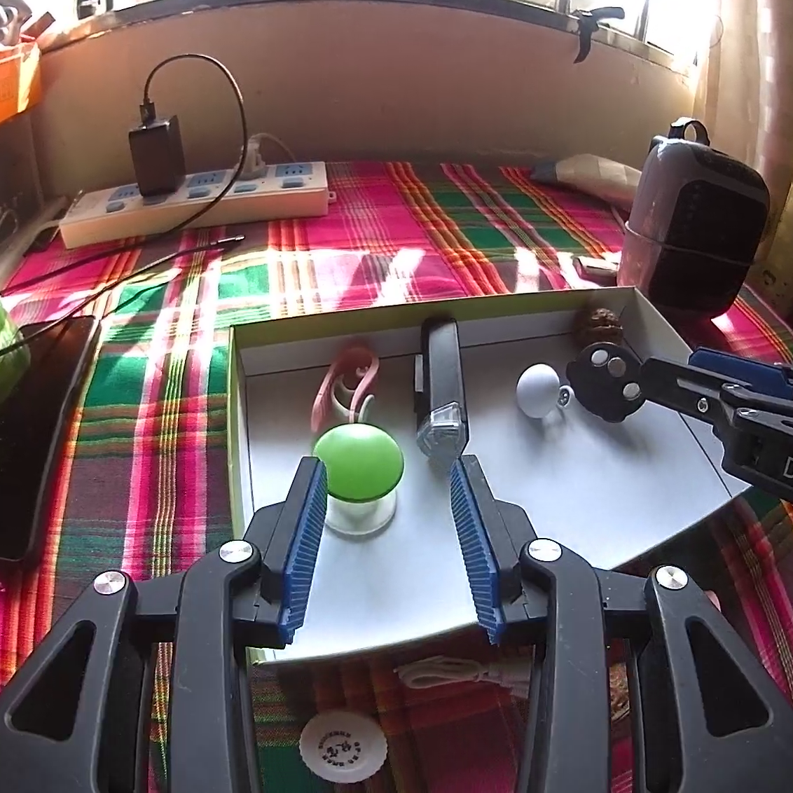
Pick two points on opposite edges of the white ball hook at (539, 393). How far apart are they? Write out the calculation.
Actual size ~ 2.5 cm
Endpoints: (522, 411), (558, 375)
Size in pixels = sqrt((558 - 522)**2 + (411 - 375)**2) = 51 px
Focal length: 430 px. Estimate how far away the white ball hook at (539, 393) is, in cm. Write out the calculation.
Distance = focal length * actual size / size in pixels = 430 * 2.5 / 51 = 21.1 cm
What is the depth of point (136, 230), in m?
0.322
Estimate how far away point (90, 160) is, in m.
0.399
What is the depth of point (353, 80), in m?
0.425
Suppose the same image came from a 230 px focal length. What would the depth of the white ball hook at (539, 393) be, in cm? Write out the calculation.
Distance = focal length * actual size / size in pixels = 230 * 2.5 / 51 = 11.3 cm
